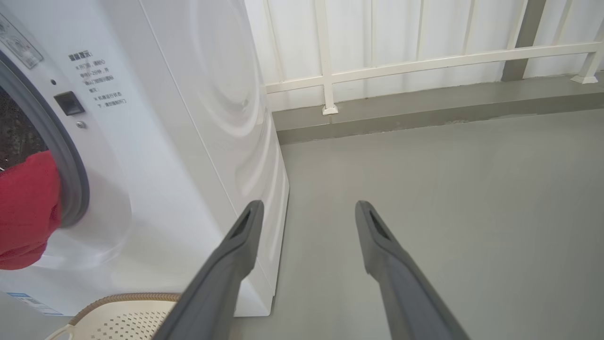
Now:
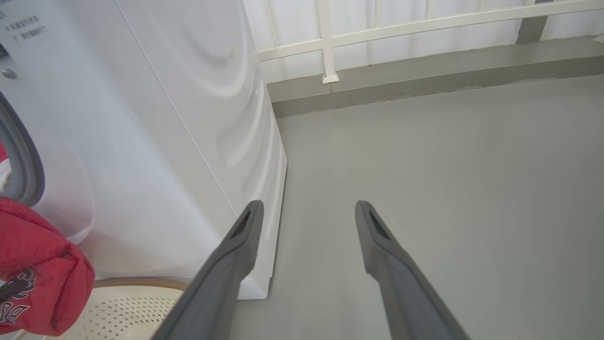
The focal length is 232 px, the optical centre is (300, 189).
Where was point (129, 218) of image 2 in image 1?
[158, 239]
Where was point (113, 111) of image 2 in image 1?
[164, 157]
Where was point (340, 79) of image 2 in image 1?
[339, 111]
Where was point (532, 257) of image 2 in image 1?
[513, 280]
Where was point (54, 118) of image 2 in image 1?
[110, 157]
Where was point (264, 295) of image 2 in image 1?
[267, 313]
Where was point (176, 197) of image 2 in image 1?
[202, 222]
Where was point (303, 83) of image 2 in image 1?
[305, 113]
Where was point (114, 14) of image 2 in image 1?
[170, 85]
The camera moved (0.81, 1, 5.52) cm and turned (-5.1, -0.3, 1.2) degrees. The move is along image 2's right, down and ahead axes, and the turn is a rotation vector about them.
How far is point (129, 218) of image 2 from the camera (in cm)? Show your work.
Match in image 1: (158, 239)
Lens distortion: small
With the camera's turn undone = (158, 239) rotated by (5.1, 0.3, -1.2) degrees = (163, 220)
Disparity in x = 163 - 129 = 34 px
Pixels from centre = 163 - 300 = -137 px
Depth = (focal length · move right - pixels from centre · move ahead) / disparity = (232 · 0.81 - (-137) · 5.52) / 34 = (187.92 - (-756.24)) / 34 = 944.16 / 34 = 27.8 cm
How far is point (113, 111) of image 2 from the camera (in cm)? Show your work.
Match in image 1: (164, 157)
Lens distortion: small
With the camera's turn undone = (164, 157) rotated by (5.1, 0.3, -1.2) degrees = (163, 139)
Disparity in x = 163 - 113 = 50 px
Pixels from centre = 163 - 300 = -137 px
Depth = (focal length · move right - pixels from centre · move ahead) / disparity = (232 · 0.81 - (-137) · 5.52) / 50 = (187.92 - (-756.24)) / 50 = 944.16 / 50 = 18.9 cm
